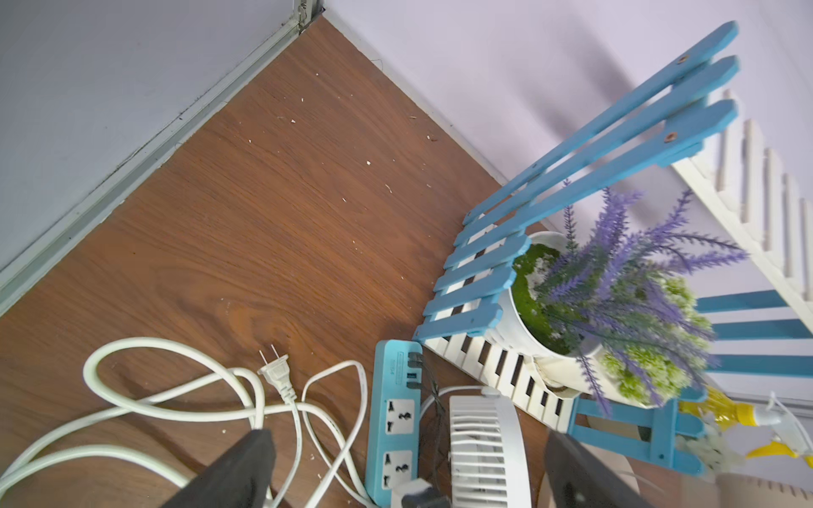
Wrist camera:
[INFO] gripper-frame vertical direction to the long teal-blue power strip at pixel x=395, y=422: down
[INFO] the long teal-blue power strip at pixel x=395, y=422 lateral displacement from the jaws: 11 millimeters left
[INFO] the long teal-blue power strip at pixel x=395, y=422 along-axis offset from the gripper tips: 143 millimeters
